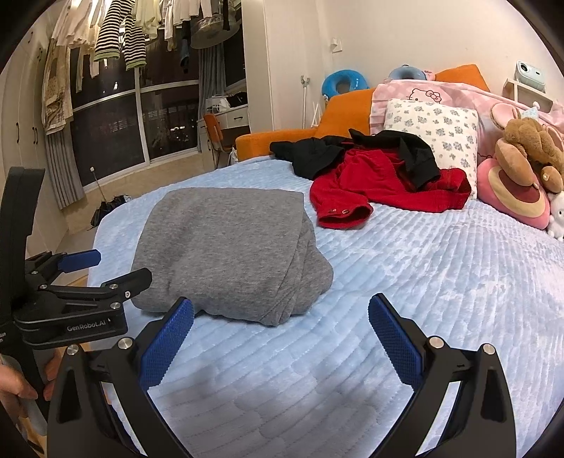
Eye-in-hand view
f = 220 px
The spot at pixel (378, 282) sits 26.6 centimetres from the camera.
Seen from the camera, the spot at pixel (215, 223) lies at a depth of 26.4 centimetres.
The spot at pixel (265, 193) and the spot at pixel (150, 287) are 21.4 centimetres apart.
Measured from the camera, the spot at pixel (327, 271) sits behind the spot at pixel (123, 346) by 19.2 centimetres.
Checking the spot at pixel (208, 201) against the spot at pixel (150, 287), the one with less depth is the spot at pixel (150, 287).
In this image, the depth of the spot at pixel (265, 193) is roughly 33.1 centimetres.
The distance of the spot at pixel (327, 271) from the spot at pixel (123, 346) is about 22.3 centimetres.
The distance of the spot at pixel (215, 223) from the spot at pixel (208, 201) is about 4.1 centimetres.
